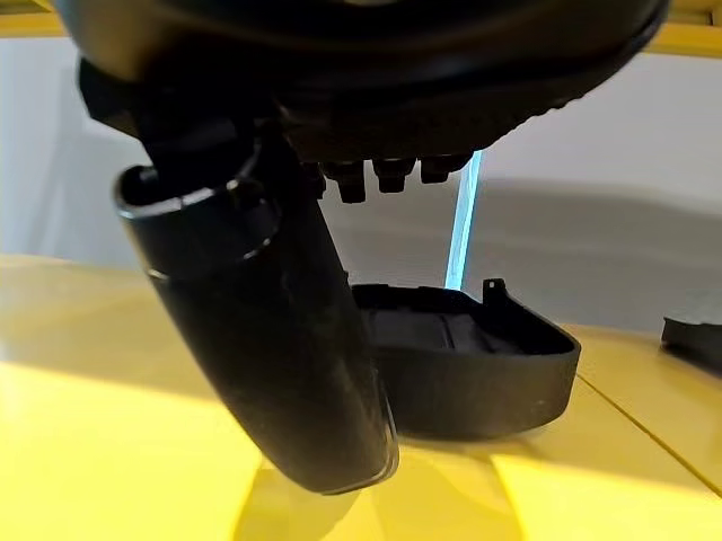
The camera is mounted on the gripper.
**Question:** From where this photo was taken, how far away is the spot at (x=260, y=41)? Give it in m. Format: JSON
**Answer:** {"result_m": 0.042}

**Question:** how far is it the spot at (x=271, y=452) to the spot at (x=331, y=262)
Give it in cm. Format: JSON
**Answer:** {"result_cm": 4.7}

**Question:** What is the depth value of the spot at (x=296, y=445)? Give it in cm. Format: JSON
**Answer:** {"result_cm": 7.5}

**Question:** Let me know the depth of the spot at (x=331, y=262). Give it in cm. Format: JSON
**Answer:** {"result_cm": 6.5}

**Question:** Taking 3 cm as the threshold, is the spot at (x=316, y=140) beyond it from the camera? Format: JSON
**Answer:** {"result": true}

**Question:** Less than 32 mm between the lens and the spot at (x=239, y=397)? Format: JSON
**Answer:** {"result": false}

